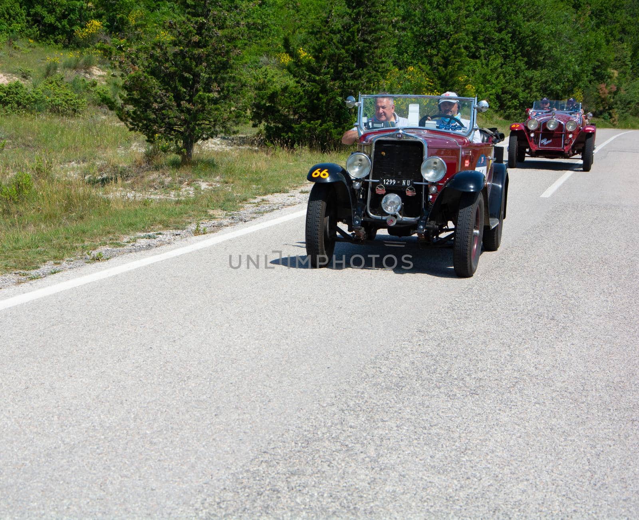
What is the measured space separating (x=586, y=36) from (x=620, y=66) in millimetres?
8499

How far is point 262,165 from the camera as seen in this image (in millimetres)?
14891

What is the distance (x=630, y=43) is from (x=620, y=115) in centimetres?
2314

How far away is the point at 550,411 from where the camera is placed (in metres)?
3.78

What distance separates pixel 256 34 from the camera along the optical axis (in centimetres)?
3709

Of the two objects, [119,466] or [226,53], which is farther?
[226,53]

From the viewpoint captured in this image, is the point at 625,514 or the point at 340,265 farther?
the point at 340,265

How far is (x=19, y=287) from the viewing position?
231 inches

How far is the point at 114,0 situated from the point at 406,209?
33.6 m

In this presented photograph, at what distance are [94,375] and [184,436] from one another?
3.17 feet

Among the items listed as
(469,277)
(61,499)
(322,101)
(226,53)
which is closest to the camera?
(61,499)

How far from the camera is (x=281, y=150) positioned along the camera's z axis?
18125 millimetres

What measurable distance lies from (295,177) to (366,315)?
332 inches

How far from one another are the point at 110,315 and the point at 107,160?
39.6 ft

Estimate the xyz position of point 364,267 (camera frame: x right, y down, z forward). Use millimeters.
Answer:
(444, 80, 6984)

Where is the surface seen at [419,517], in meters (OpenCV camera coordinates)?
(0.40, 1.02, 2.78)

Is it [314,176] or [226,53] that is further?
[226,53]

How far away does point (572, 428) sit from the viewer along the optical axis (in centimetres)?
359

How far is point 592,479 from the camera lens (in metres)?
3.11

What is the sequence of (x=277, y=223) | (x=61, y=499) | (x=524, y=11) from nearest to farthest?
1. (x=61, y=499)
2. (x=277, y=223)
3. (x=524, y=11)

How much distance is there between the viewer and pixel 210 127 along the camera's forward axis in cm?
1423

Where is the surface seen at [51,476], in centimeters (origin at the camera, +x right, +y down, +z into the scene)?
(-114, 92, 299)

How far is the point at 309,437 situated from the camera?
11.2 ft
